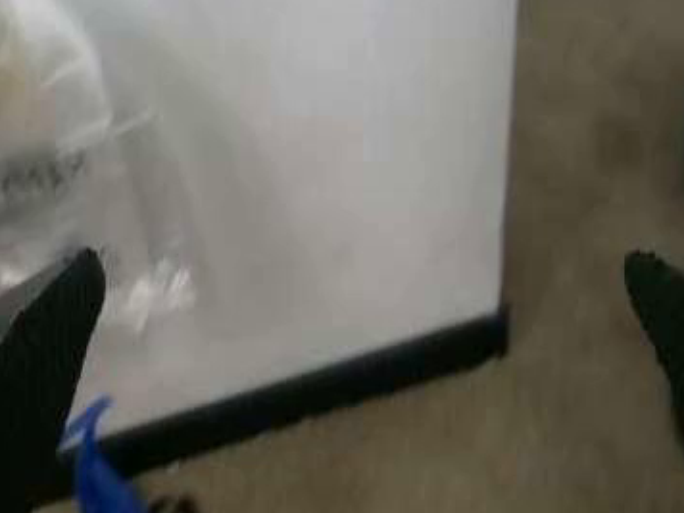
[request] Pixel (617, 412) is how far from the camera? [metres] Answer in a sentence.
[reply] It's 0.675 meters away.
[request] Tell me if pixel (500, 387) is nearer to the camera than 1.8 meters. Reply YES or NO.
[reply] YES
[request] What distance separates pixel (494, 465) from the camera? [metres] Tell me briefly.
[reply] About 0.642 meters.
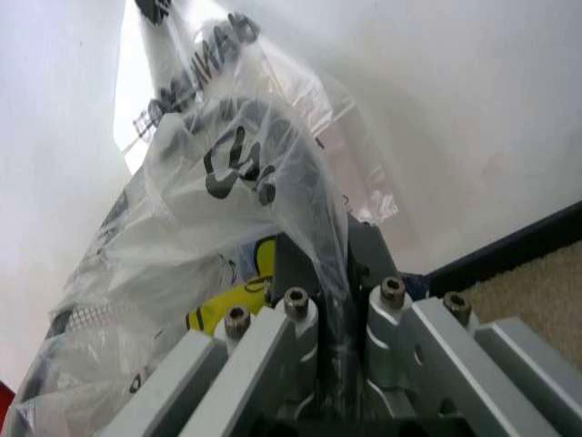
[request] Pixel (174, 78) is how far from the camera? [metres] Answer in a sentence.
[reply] It's 0.389 meters away.
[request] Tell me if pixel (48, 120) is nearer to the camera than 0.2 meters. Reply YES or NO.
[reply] NO
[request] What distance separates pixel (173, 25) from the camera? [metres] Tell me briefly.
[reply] About 0.359 meters.
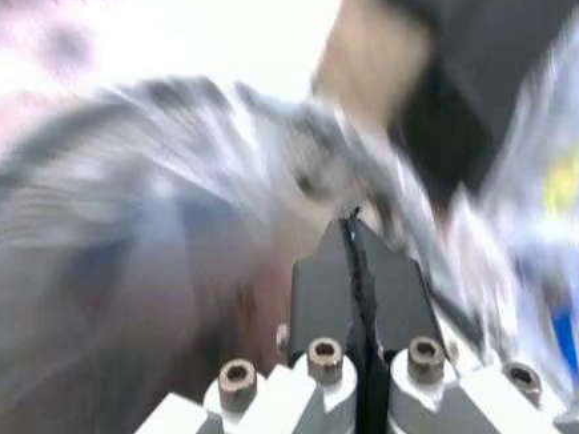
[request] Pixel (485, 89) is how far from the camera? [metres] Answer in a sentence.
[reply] It's 0.659 meters away.
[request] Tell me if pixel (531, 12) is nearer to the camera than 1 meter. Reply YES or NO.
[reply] YES
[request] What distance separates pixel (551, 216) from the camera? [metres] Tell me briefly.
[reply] About 0.661 meters.
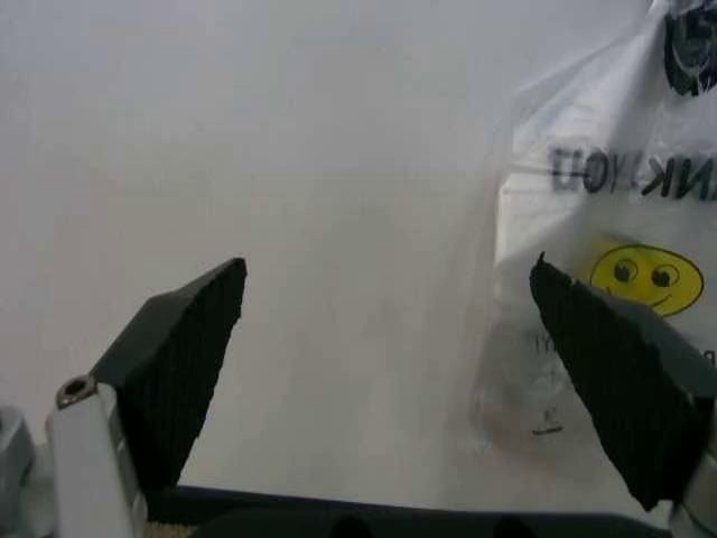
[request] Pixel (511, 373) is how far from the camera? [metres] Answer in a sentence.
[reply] It's 0.386 meters away.
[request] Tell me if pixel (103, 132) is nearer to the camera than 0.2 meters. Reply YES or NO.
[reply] NO
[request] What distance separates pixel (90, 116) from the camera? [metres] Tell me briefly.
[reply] About 0.361 meters.
